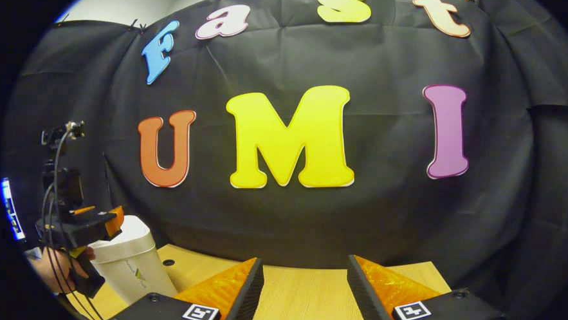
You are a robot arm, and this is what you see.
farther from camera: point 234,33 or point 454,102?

point 234,33

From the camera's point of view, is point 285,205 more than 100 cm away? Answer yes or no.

No

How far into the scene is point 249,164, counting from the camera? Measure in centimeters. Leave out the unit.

58.6

